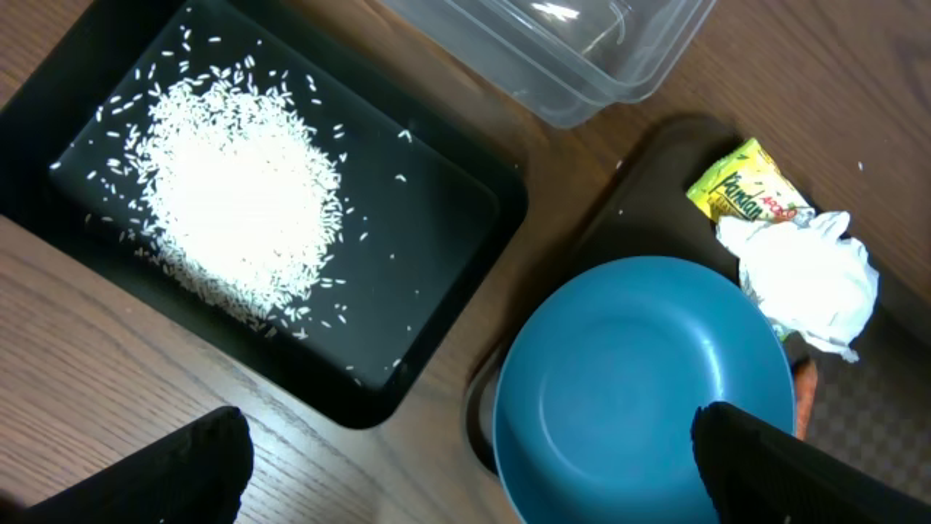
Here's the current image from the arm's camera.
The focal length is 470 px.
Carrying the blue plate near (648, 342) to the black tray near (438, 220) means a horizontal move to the left in the frame.
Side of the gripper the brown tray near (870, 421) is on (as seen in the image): right
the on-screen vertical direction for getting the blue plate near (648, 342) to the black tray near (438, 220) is up
